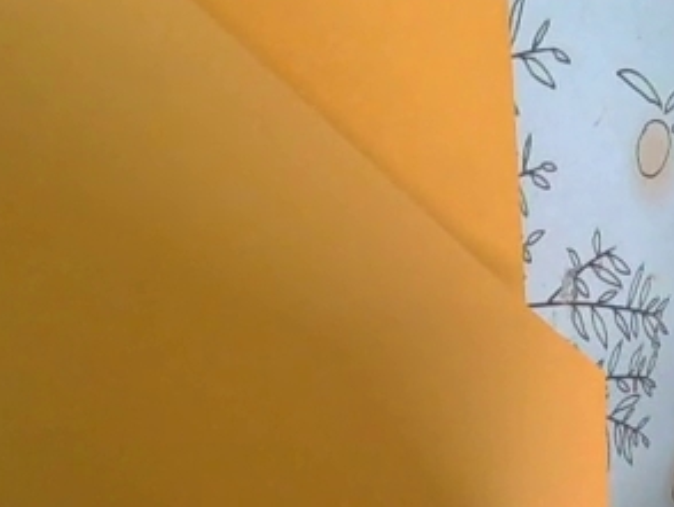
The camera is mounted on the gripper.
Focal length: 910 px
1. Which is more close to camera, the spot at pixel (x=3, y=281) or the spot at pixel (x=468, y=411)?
The spot at pixel (x=3, y=281).
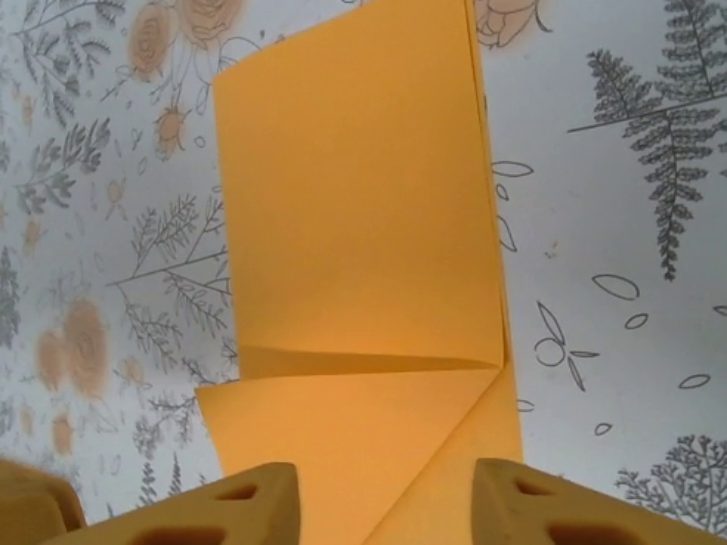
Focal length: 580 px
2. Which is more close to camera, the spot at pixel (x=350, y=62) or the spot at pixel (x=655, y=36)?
The spot at pixel (x=655, y=36).
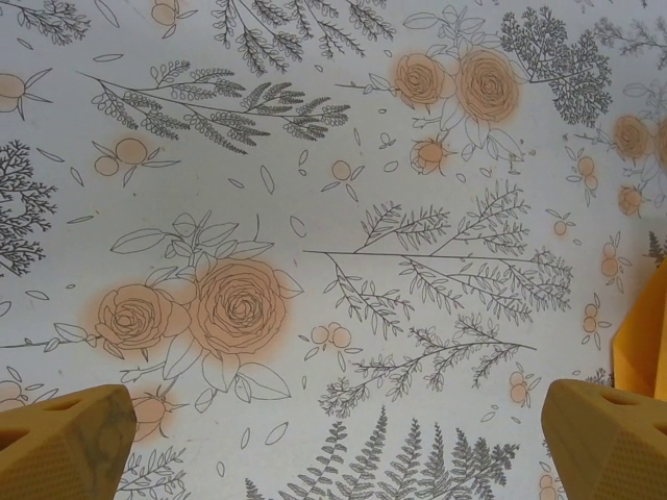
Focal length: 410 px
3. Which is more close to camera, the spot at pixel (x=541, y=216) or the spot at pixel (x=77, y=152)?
The spot at pixel (x=77, y=152).
